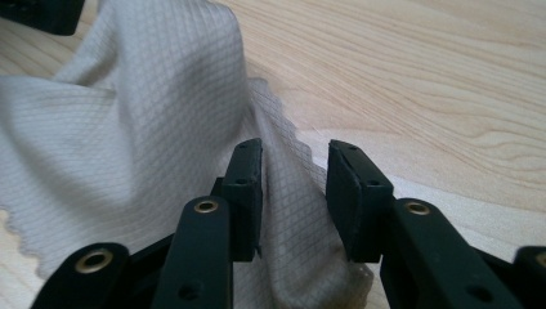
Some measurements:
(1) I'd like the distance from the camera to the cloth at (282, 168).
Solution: approximately 10.5 cm
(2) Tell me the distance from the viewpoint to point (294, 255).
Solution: approximately 9.5 cm
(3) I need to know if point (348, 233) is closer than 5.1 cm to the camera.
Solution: no
